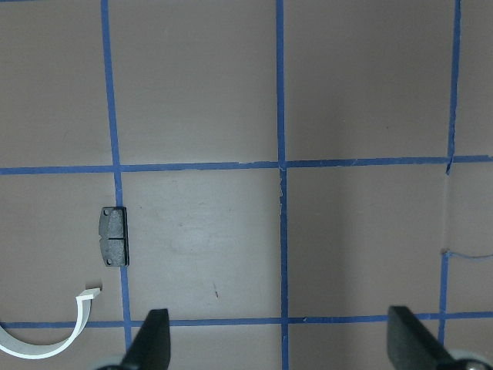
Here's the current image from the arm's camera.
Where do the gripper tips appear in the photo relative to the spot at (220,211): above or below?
Below
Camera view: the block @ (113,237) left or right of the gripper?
Left
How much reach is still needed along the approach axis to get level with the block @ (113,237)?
35.7 centimetres
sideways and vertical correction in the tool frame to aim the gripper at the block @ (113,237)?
Left by 21.3 centimetres; down by 5.7 centimetres
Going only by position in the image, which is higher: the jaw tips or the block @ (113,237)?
The block @ (113,237)
